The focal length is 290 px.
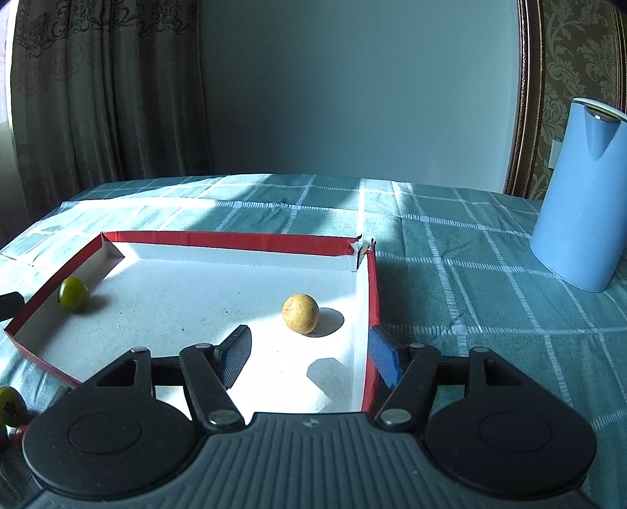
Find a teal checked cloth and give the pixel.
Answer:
(470,282)

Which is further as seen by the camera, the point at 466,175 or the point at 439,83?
the point at 466,175

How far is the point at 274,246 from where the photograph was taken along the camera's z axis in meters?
0.285

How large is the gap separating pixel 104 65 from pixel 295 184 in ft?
2.845

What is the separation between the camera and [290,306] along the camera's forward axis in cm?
21.5

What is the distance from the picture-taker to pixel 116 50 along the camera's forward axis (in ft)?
2.124

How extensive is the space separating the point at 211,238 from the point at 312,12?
996mm

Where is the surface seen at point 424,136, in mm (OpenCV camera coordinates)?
(385, -417, 872)

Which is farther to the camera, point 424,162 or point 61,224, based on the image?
point 424,162

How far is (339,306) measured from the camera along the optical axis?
0.808 feet

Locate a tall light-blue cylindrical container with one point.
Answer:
(579, 188)

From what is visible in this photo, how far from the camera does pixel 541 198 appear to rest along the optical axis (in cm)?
68.4

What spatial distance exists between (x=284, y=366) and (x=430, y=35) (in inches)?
39.74

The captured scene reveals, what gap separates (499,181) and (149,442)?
3.436 ft

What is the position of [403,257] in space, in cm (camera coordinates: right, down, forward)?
(10.1, -0.4, 30.9)

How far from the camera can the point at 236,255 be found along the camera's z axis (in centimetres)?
29.3

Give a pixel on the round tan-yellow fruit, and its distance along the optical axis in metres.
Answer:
[299,313], 0.211 metres

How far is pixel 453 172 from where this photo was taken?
88.6 centimetres

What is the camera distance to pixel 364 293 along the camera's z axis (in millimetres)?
241

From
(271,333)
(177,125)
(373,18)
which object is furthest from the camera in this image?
(177,125)
